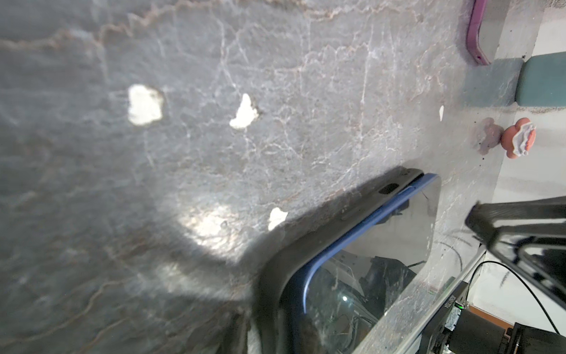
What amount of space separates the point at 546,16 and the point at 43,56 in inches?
31.10

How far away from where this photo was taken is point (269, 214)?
0.095 metres

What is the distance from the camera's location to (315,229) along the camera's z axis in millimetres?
117

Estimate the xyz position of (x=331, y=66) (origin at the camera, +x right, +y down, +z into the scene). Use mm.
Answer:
(20, -42, 103)

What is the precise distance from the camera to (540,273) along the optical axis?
0.147 metres

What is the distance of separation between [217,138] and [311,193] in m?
0.053

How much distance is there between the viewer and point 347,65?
11.0 centimetres

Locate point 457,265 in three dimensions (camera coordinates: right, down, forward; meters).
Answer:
(0.277, 0.132, 0.399)

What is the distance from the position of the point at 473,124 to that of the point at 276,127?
11.47 inches

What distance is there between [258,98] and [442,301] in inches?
16.39

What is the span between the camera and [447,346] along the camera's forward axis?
356 millimetres

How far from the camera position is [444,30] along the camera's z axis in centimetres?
17.4

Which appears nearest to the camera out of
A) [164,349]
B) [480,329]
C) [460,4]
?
[164,349]

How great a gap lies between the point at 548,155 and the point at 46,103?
755 millimetres

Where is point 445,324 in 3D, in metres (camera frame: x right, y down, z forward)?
(0.232, 0.199, 0.355)

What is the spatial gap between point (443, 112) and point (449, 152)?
5.2cm

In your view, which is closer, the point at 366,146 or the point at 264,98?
the point at 264,98

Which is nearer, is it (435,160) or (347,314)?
(347,314)

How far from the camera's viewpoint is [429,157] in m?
0.207

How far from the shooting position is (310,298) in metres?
0.095

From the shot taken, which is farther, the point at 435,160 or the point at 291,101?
the point at 435,160

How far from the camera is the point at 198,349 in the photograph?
83 millimetres

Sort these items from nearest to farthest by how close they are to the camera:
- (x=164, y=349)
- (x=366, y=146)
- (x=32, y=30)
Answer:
(x=32, y=30)
(x=164, y=349)
(x=366, y=146)
